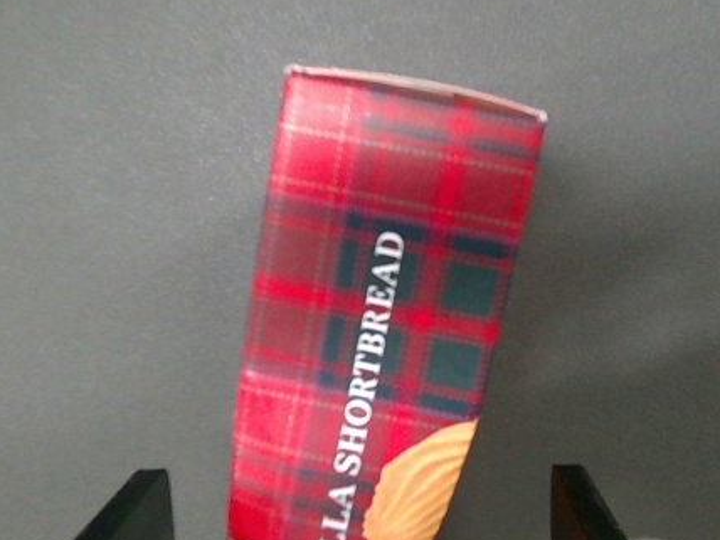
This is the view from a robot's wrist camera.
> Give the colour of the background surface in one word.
Gray
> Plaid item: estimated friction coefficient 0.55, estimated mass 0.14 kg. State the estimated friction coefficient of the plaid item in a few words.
It is 0.55
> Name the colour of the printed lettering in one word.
White
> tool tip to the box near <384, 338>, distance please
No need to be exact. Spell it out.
three inches
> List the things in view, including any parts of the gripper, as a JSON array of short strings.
["shortbread box", "left gripper finger", "right gripper finger"]
